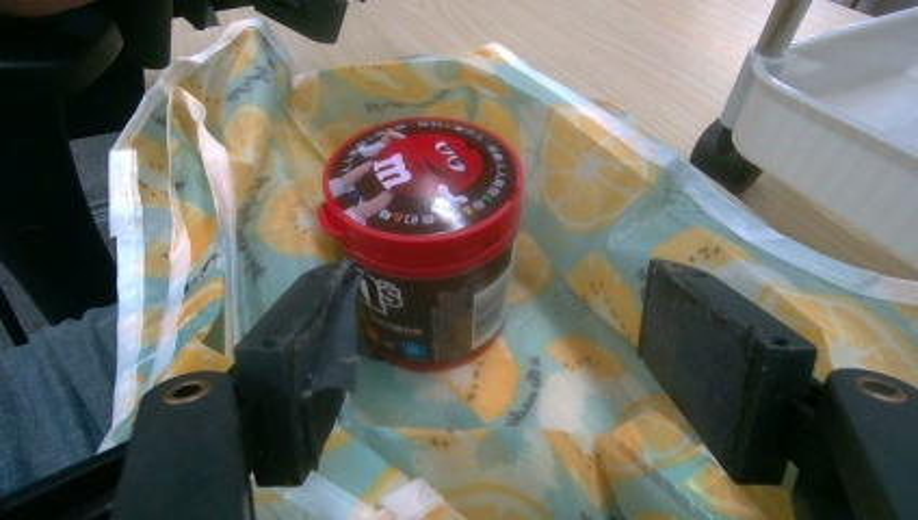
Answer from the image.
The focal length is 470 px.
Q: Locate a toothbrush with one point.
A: Not visible
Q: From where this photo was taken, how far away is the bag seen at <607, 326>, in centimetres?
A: 18.4
